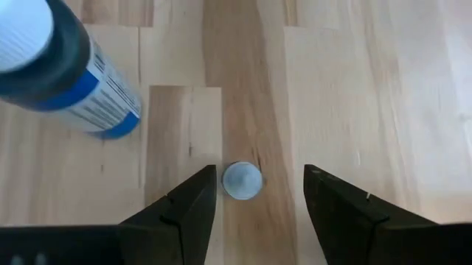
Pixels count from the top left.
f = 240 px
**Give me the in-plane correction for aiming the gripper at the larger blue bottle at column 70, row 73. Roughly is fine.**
6 cm left / 5 cm up.

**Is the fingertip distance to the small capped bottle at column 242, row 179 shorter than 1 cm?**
Nope.

